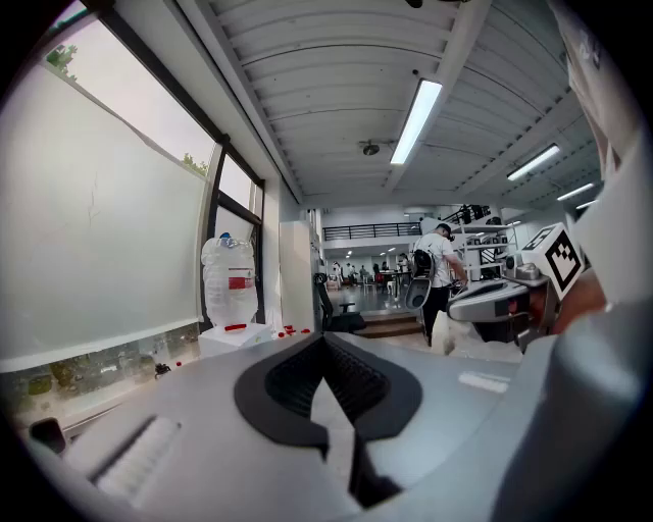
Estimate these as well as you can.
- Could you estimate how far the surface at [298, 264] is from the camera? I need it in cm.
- I'd estimate 191.2 centimeters.
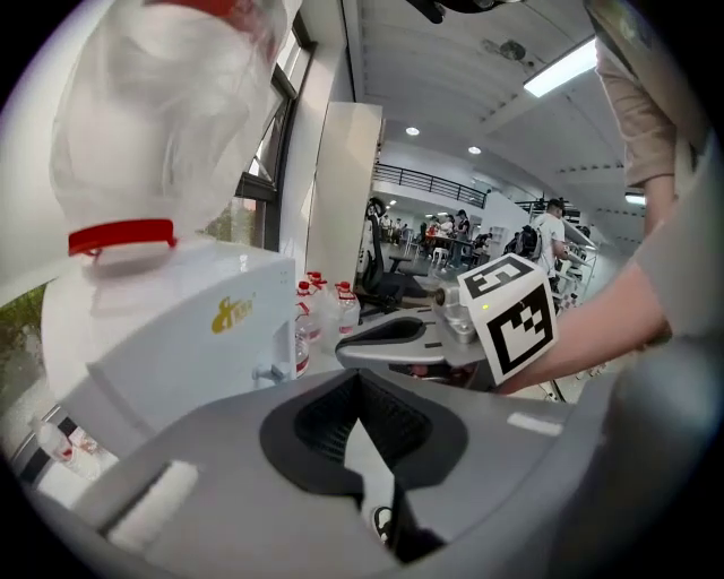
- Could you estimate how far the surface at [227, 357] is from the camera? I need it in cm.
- I'd estimate 13.5 centimeters.
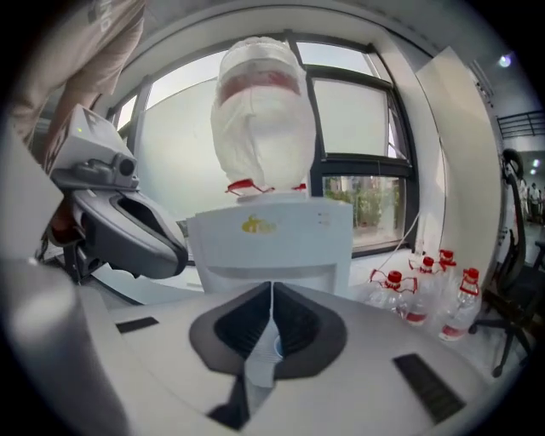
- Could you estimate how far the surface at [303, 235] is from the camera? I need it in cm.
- I'd estimate 19.5 centimeters.
